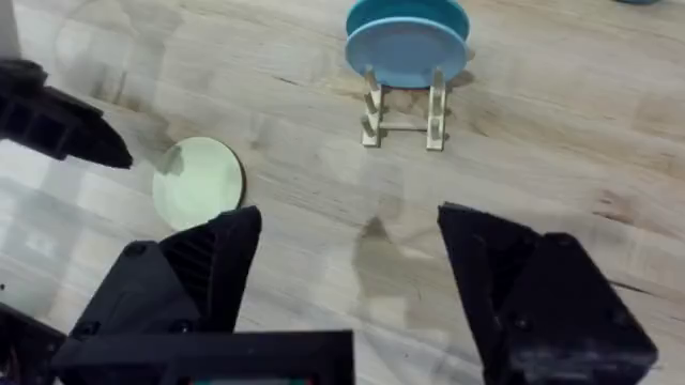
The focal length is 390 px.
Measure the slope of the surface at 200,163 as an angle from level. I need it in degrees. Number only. 3
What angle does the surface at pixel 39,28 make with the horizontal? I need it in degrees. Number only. 0
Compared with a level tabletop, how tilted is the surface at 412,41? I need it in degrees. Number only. 83
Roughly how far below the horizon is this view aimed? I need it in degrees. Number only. 77
